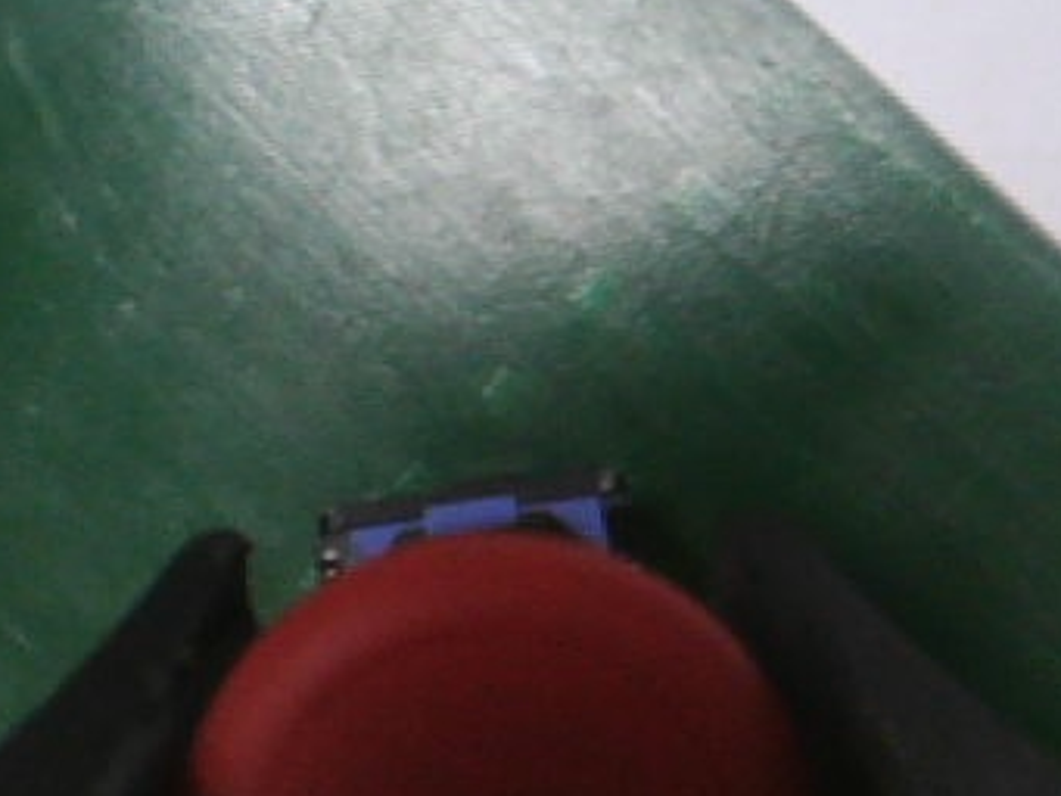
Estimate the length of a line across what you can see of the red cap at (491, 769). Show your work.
Real size ~ 3.4 cm
Opposite edges: (191, 769), (801, 769)
Apparent size = 801 - 191 = 610 px
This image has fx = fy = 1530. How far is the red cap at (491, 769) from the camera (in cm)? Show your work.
Distance = focal length * real size / apparent size = 1530 * 3.4 / 610 = 8.5 cm
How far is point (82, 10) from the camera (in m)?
0.171
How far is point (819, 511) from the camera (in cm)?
15.8
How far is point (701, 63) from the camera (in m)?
0.162
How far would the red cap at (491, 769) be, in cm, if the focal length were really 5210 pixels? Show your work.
Distance = focal length * real size / apparent size = 5210 * 3.4 / 610 = 29.0 cm
